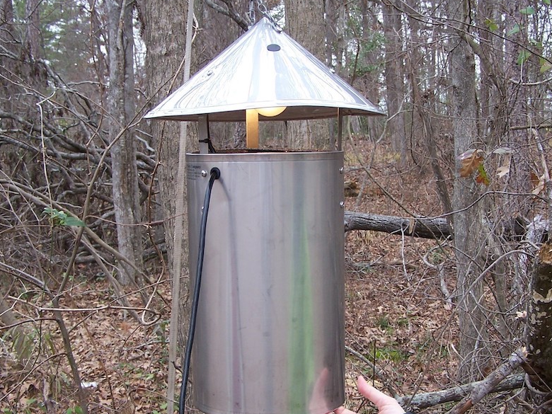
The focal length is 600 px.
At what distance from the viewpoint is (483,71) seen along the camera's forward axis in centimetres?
453

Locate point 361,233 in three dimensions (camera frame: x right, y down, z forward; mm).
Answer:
(1251, 385, 8771)

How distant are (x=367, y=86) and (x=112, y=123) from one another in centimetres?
561

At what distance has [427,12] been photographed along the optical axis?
19.1 ft

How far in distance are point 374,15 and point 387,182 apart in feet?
12.0

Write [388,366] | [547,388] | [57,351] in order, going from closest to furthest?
[547,388], [388,366], [57,351]

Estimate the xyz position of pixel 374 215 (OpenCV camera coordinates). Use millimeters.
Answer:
(991, 87, 6052)

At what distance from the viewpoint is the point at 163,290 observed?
6126mm

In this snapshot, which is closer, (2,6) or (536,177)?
(536,177)

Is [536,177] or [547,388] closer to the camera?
[547,388]

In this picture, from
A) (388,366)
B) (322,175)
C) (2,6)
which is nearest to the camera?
(322,175)

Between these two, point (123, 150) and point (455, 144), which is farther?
point (123, 150)

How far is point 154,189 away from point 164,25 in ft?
15.1

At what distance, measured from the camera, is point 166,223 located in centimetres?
294

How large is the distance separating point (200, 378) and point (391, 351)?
418 cm

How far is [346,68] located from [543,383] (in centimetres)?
1190

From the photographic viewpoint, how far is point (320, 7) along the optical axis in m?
2.89

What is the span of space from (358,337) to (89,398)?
2.36m

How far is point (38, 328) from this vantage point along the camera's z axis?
3459 mm

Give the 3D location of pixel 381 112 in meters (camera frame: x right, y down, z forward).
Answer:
(0.27, -0.25, 1.57)

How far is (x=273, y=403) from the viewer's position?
1356 mm

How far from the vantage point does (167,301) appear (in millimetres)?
3507

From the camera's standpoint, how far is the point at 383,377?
2.75 metres
